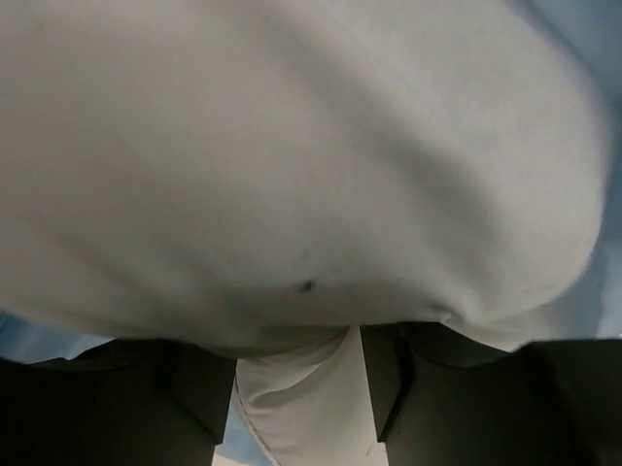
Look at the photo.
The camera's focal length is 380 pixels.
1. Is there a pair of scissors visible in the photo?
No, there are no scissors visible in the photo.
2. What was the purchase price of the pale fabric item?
The photo cannot show its price.
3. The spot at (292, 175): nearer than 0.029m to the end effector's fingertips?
no
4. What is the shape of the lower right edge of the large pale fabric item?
The lower right edge of the pale fabric is rounded.
